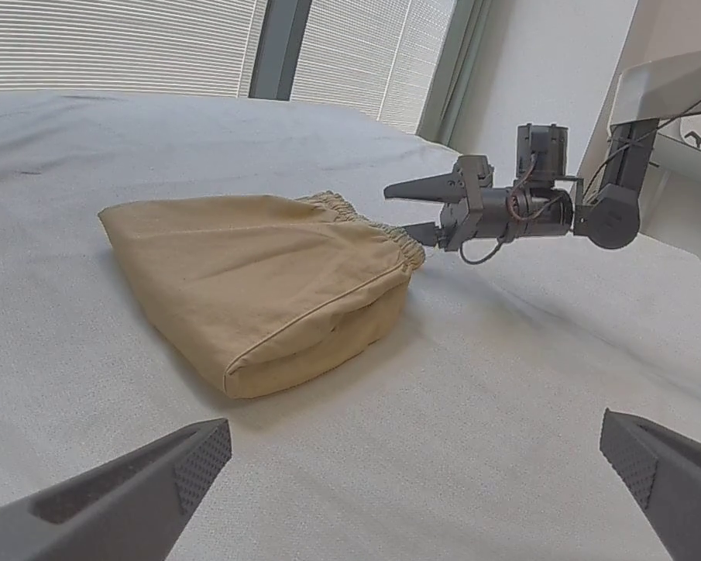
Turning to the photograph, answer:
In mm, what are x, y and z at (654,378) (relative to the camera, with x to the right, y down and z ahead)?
(335, 122, 372)

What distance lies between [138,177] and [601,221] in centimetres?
57.5

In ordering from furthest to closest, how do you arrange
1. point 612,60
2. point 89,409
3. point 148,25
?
1. point 612,60
2. point 148,25
3. point 89,409

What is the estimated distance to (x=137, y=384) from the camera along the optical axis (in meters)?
0.253

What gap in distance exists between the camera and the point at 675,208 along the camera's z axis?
1.969 meters

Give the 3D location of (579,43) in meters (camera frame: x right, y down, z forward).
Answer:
(1.094, -1.136, 1.520)

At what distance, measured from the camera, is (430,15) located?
1.733 m

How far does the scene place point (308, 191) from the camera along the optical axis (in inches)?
24.35

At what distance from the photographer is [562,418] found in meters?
0.307

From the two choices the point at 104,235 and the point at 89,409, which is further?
the point at 104,235

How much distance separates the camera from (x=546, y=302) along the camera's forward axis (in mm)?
476

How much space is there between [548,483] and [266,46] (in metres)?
1.551

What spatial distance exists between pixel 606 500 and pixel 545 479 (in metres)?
0.050

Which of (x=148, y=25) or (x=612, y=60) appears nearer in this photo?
(x=148, y=25)

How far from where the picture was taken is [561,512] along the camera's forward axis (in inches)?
8.96

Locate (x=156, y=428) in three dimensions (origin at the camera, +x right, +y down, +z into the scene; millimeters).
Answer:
(-119, 91, 232)

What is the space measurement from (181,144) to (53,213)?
0.348 meters

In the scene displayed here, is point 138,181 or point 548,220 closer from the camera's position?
point 548,220

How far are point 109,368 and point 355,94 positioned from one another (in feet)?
5.648

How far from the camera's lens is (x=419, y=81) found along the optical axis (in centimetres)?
194.4

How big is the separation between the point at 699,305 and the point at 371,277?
2.244 ft

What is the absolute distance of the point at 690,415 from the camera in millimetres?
324

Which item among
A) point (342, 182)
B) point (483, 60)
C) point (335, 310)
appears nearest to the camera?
point (335, 310)
